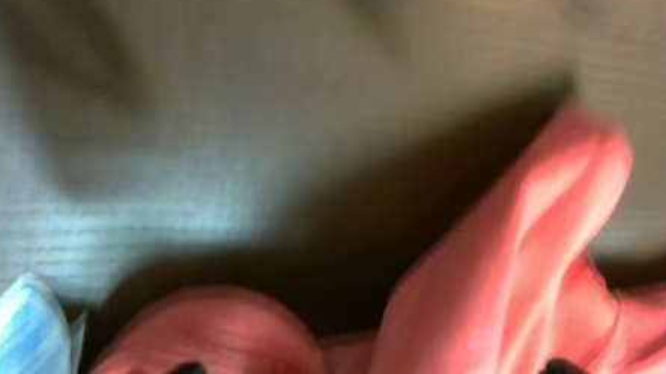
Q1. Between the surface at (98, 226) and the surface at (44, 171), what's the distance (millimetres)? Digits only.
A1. 19

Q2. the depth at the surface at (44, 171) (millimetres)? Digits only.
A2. 131

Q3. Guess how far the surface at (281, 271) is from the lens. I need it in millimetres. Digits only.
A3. 164

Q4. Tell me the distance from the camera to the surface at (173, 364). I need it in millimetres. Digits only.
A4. 130

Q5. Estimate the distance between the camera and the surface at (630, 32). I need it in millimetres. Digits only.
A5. 180

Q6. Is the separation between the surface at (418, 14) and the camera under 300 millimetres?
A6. Yes

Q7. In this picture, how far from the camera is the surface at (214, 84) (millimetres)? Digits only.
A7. 138

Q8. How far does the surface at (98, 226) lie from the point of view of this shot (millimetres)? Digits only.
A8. 140

